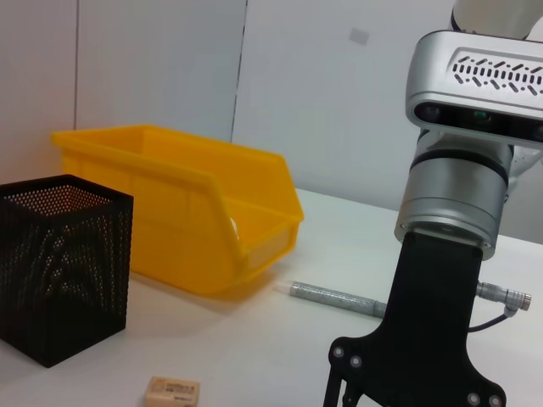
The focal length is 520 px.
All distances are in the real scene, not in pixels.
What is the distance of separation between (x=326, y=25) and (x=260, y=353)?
0.615 m

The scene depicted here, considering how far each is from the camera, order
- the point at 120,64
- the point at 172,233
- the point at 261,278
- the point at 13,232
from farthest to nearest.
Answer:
the point at 120,64
the point at 261,278
the point at 172,233
the point at 13,232

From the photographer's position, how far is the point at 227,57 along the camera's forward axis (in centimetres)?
86.2

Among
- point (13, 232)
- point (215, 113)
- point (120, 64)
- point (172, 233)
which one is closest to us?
point (13, 232)

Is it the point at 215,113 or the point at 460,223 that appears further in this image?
the point at 215,113

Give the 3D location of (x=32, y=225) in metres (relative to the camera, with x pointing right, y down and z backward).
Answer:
(-0.146, 0.013, -0.327)

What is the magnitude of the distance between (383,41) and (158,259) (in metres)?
0.550

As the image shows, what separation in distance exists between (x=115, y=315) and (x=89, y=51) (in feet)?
1.017

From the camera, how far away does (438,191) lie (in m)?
0.262

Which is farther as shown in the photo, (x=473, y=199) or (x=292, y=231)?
(x=292, y=231)

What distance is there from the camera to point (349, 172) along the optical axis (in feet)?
2.942

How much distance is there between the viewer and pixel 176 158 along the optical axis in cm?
59.5

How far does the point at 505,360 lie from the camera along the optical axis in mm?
446

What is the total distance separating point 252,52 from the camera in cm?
89.8

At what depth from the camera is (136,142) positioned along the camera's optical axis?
59.7 cm

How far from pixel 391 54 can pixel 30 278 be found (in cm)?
67.1

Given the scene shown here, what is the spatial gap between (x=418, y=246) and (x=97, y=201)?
246mm

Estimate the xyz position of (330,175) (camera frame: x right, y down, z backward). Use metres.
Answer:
(0.114, -0.054, -0.909)

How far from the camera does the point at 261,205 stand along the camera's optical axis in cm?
55.8

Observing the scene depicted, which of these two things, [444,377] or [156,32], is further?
[156,32]

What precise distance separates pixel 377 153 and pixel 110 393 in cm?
64.6

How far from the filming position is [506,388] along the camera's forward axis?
16.01 inches

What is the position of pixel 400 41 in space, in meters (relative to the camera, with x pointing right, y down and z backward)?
(0.213, -0.259, -0.822)
